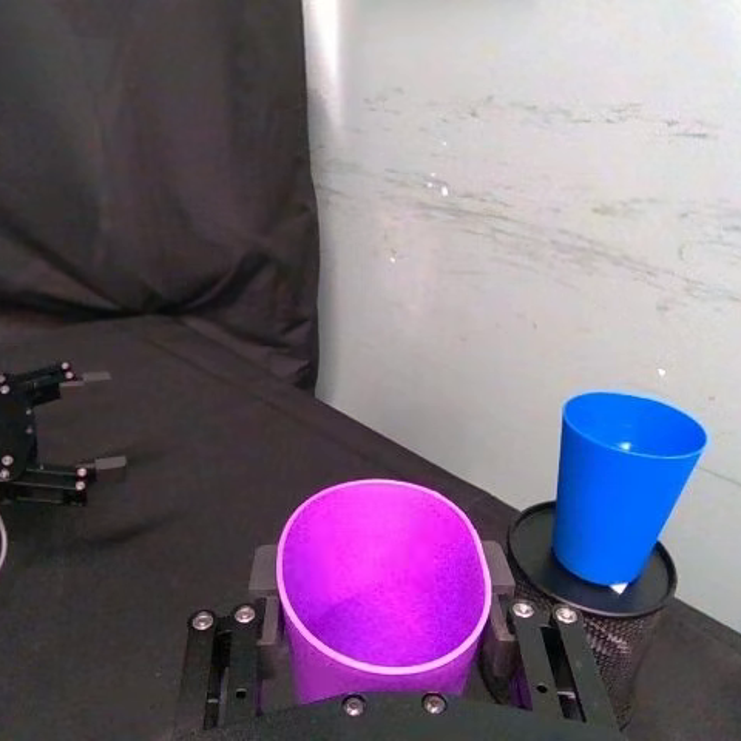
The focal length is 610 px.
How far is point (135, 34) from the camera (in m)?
0.672
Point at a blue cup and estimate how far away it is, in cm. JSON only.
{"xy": [604, 524], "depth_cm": 28.2}
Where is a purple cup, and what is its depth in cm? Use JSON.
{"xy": [382, 562], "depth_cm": 17.0}
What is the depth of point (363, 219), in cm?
92.4
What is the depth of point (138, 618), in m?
0.391
